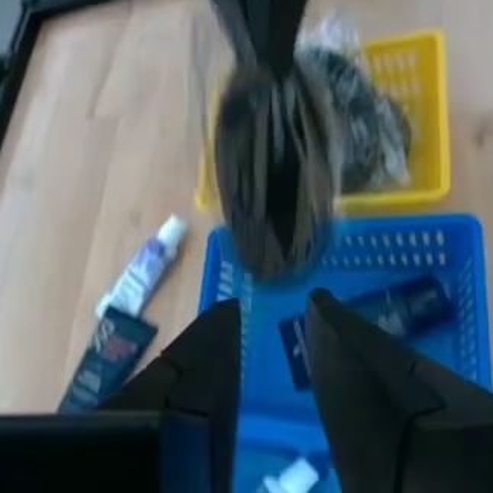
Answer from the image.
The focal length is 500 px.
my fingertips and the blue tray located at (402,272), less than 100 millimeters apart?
no
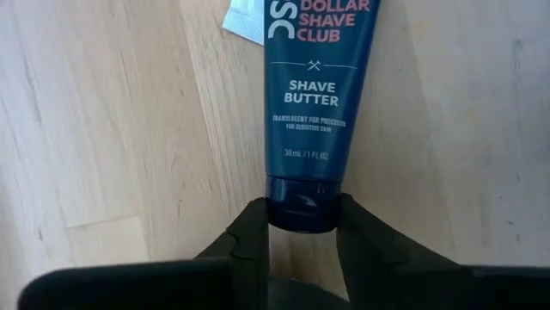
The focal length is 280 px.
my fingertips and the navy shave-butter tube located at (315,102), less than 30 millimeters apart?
no
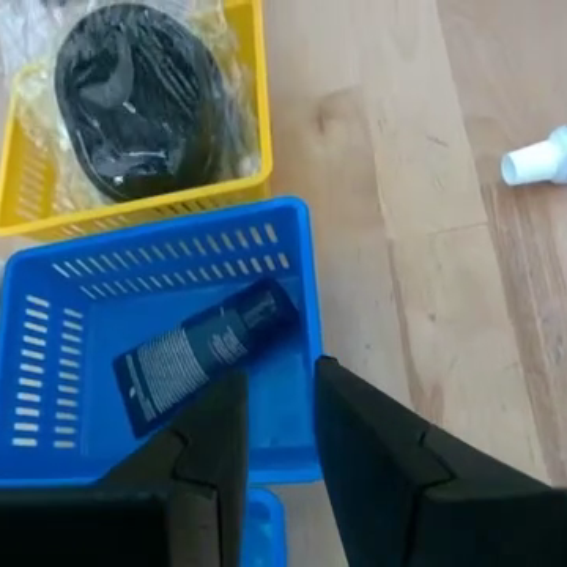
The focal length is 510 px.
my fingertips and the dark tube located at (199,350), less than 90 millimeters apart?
no
